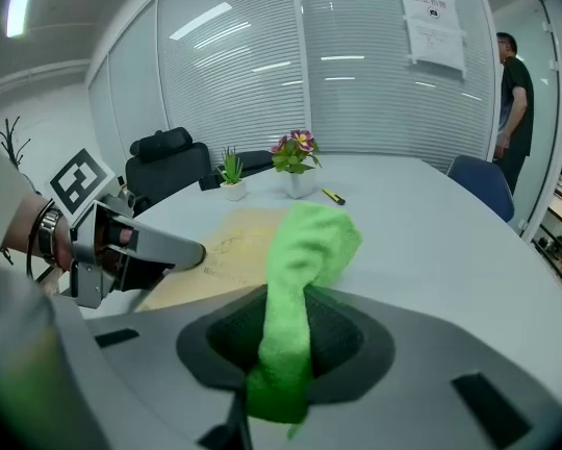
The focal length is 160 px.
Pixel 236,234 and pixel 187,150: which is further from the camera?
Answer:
Pixel 187,150.
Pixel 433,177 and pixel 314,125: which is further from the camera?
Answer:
Pixel 314,125.
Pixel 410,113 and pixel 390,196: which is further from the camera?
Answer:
Pixel 410,113.
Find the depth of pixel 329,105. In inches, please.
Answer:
~25.2 inches.
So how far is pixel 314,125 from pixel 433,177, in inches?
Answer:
~23.9 inches.
